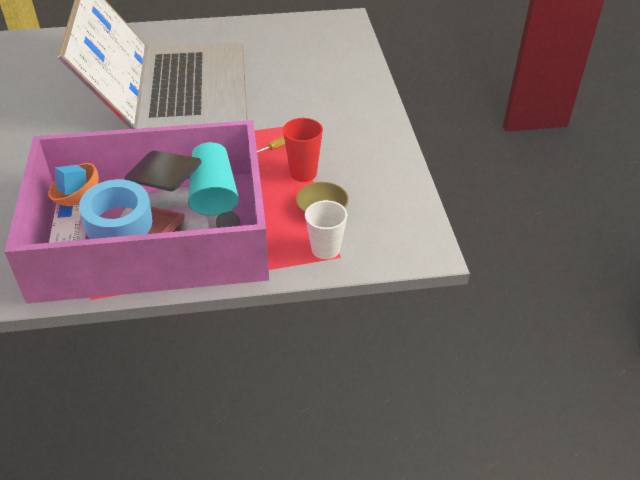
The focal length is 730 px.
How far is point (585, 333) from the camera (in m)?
2.348
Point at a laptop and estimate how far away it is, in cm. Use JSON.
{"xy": [152, 72], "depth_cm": 169.0}
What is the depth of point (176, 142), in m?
1.366
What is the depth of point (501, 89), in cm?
337.3
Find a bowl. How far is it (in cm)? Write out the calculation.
Location: (321, 194)
Endpoints: (296, 199), (346, 192)
Size in the image = sqrt((346 - 296)^2 + (199 - 192)^2) = 50 px
Actual size ≈ 9.6 cm
Depth = focal length * actual size / size in the image = 730 * 9.6 / 50 = 140.2 cm
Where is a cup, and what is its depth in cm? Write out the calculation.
Location: (326, 238)
Endpoints: (326, 201), (326, 258)
Size in the image = 258 - 201 = 57 px
Actual size ≈ 9.9 cm
Depth = focal length * actual size / size in the image = 730 * 9.9 / 57 = 126.8 cm
